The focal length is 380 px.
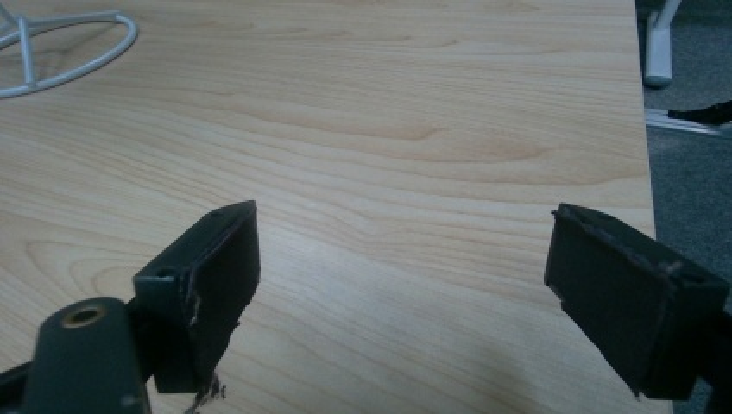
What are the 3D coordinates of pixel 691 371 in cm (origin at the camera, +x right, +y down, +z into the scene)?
(5.6, 2.8, 6.4)

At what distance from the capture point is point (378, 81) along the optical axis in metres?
0.228

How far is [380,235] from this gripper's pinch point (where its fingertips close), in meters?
0.039

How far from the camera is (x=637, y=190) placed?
0.503 feet

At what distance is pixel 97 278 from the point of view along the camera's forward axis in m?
0.150

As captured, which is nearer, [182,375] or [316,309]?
[182,375]

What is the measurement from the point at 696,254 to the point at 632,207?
88.6 cm

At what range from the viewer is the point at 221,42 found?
291mm

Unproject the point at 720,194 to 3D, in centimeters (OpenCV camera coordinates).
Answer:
(84.4, -3.0, 88.6)

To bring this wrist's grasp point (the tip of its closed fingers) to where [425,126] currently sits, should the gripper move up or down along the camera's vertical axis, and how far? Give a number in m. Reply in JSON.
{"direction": "up", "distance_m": 0.048}

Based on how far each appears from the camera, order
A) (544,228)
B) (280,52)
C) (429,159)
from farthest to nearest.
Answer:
(280,52) → (429,159) → (544,228)

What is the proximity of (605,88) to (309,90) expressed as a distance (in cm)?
16.6

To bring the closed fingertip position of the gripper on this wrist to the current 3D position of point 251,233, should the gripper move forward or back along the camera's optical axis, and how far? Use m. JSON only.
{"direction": "back", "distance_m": 0.020}

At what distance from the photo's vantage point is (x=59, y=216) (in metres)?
0.177

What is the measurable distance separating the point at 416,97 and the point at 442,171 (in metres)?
0.063

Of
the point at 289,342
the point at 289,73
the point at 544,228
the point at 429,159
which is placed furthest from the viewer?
the point at 289,73

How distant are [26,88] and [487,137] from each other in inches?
12.31

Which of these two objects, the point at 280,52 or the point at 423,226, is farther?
the point at 280,52

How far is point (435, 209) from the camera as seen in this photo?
15.7cm

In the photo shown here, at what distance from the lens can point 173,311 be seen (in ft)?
0.207

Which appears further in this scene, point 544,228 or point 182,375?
point 544,228

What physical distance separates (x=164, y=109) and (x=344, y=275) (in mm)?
173

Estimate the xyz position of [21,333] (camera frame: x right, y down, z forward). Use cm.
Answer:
(-12.6, 4.7, 13.7)

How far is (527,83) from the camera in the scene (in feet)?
0.696

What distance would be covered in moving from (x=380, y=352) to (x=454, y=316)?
28 mm

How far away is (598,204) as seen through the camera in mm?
151

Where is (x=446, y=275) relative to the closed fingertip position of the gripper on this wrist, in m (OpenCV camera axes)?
(0.020, 0.018, 0.024)
